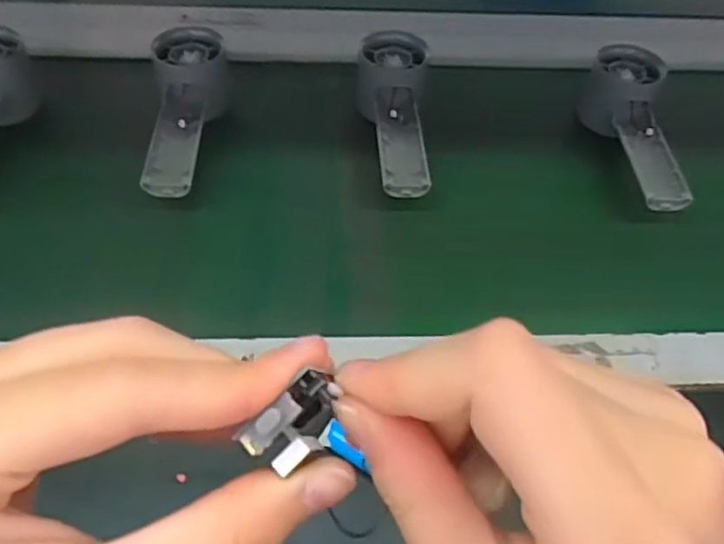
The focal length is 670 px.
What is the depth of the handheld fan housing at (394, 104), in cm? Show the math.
Endpoints: (391, 30), (396, 198)
Real size ~ 12.9 cm
Apparent size = sqrt((396 - 391)**2 + (198 - 30)**2) = 168 px
Distance = focal length * real size / apparent size = 670 * 12.9 / 168 = 51.4 cm
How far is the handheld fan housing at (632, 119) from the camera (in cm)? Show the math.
Endpoints: (619, 43), (654, 211)
Real size ~ 13.5 cm
Apparent size = sqrt((654 - 619)**2 + (211 - 43)**2) = 172 px
Distance = focal length * real size / apparent size = 670 * 13.5 / 172 = 52.6 cm
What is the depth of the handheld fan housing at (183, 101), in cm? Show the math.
Endpoints: (194, 25), (179, 198)
Real size ~ 13.2 cm
Apparent size = sqrt((194 - 179)**2 + (198 - 25)**2) = 174 px
Distance = focal length * real size / apparent size = 670 * 13.2 / 174 = 50.8 cm
